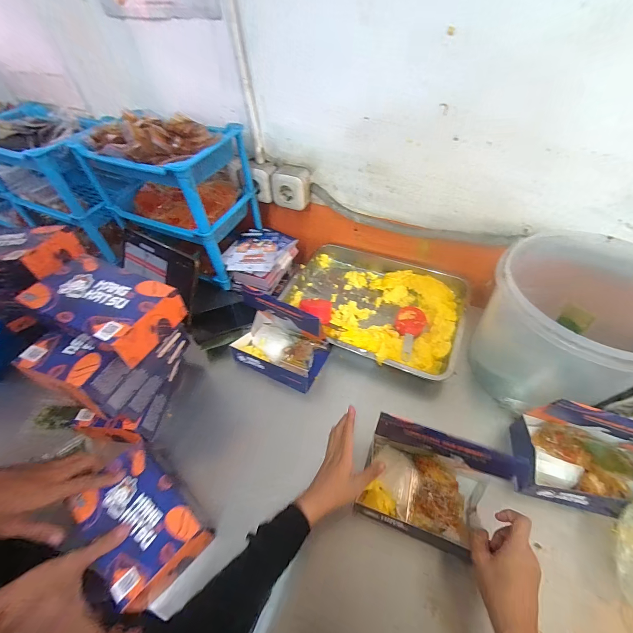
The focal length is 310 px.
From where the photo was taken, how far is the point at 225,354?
67.8 cm

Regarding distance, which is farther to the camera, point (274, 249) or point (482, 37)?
point (274, 249)

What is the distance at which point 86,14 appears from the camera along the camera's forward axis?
2.004ft

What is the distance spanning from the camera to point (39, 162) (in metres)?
0.60

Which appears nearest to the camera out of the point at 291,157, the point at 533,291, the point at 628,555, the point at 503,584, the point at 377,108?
the point at 503,584

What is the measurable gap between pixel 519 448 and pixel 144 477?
1.921 feet

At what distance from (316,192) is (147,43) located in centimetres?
45.0

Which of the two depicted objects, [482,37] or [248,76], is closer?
[482,37]

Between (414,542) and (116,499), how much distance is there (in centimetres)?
43.4

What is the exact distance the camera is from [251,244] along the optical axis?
0.75 m

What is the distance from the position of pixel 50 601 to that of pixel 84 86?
0.93 metres

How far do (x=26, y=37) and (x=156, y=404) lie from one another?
81.9 centimetres

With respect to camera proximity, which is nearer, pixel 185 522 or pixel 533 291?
pixel 185 522

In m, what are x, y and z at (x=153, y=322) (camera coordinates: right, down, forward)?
(-0.217, 0.008, 0.408)

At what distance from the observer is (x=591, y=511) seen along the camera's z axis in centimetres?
45.5

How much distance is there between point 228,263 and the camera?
0.71 m

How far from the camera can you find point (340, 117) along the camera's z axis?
0.59 m

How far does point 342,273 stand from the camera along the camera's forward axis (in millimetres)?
805

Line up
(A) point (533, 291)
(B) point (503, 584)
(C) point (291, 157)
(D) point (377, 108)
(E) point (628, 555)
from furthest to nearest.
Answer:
(C) point (291, 157) → (A) point (533, 291) → (D) point (377, 108) → (E) point (628, 555) → (B) point (503, 584)

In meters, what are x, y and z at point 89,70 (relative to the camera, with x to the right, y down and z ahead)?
(-0.496, -0.539, 0.668)

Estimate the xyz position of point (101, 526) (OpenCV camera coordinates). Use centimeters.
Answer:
(-29.1, 28.5, 41.3)

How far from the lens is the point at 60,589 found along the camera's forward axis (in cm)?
35.4

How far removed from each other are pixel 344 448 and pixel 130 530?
30.9 centimetres
